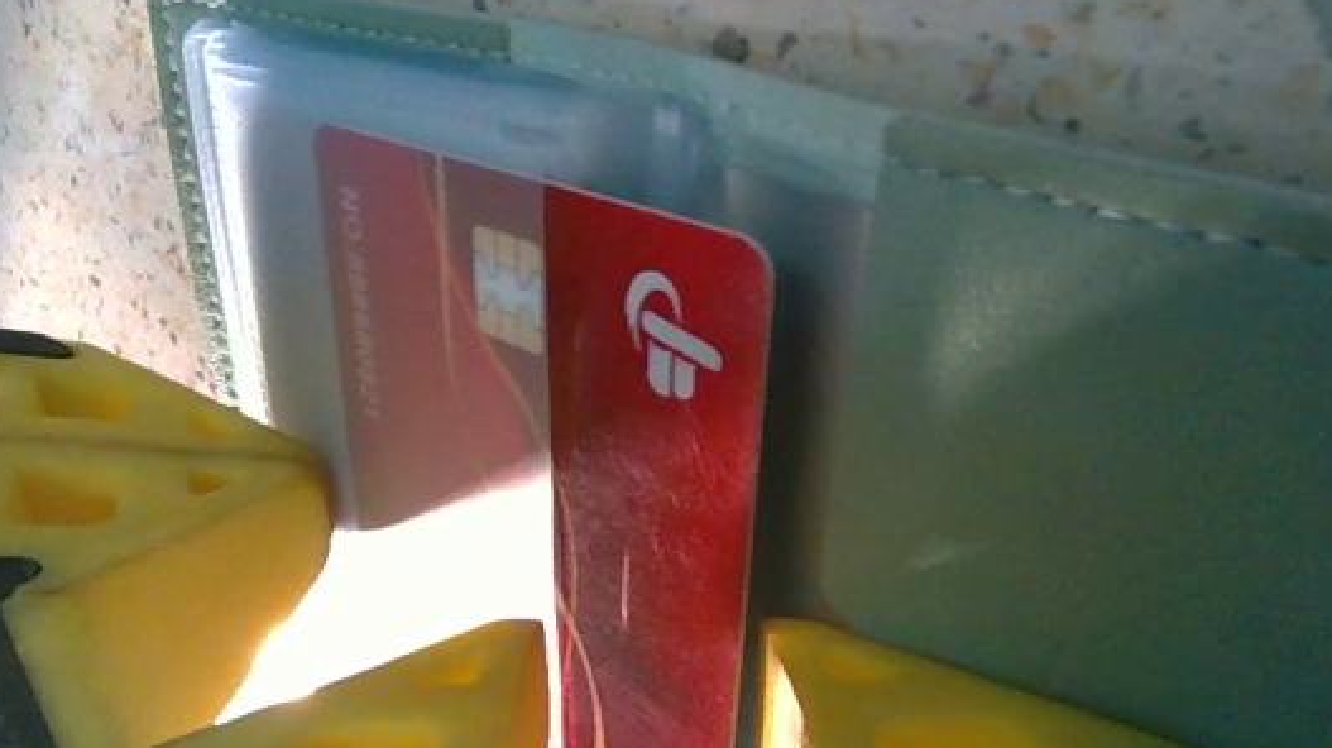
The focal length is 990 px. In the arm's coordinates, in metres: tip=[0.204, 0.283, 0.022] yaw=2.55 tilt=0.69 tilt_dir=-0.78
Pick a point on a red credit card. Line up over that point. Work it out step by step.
Red credit card: pixel (645, 440)
Where the gripper would land: (650, 668)
Offset right in the image ≈ 0.000 m
Offset up in the image ≈ 0.024 m
Image right, in the arm's axes = (cos(yaw), sin(yaw)) = (cos(2.55), sin(2.55)) = (-0.830, 0.558)
Image up, in the arm's axes = (-sin(yaw), cos(yaw)) = (-0.558, -0.830)
Move = offset right · image right + offset up · image up = 0.000 · (-0.830, 0.558) + 0.024 · (-0.558, -0.830) = (-0.013, -0.020) m
New position = tip + move = (0.204, 0.283) + (-0.013, -0.020) = (0.191, 0.263) m
Length of the move = √((-0.013)² + (-0.020)²) = 0.024 m
Lined up to begin with (within 0.02 m)? 0.024 ≥ 0.02, so no
